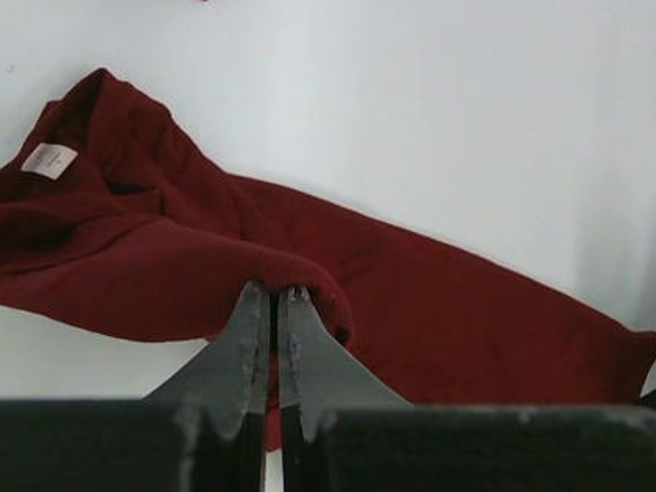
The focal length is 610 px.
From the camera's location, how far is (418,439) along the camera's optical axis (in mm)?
33

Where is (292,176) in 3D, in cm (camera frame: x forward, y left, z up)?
(51.3, 3.2, 6.0)

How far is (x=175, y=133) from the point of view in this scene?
473mm

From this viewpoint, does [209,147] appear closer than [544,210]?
Yes

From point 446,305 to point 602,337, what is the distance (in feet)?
0.520

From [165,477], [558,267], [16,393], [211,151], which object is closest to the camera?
[165,477]

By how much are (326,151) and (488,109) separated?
17.2 cm

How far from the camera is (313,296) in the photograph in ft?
0.464

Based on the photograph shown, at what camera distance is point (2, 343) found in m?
0.423

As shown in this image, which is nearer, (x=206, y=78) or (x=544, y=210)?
(x=206, y=78)

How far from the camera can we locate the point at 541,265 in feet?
1.884

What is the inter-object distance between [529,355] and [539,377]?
22mm

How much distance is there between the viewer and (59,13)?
47.2 cm

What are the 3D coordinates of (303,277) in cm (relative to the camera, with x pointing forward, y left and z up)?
(13.9, 0.6, -0.7)

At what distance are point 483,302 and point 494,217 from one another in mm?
86

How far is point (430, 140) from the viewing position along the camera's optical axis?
22.09 inches

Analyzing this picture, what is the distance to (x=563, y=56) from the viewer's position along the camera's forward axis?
2.055ft

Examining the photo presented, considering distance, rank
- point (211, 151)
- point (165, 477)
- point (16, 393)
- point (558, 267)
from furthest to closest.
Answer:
point (558, 267), point (211, 151), point (16, 393), point (165, 477)

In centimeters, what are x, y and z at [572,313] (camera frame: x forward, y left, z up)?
(56.3, -21.8, -6.0)

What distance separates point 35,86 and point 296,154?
0.718 feet

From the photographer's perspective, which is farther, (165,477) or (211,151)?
(211,151)

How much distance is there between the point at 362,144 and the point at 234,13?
161mm

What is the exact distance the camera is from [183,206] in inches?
17.64
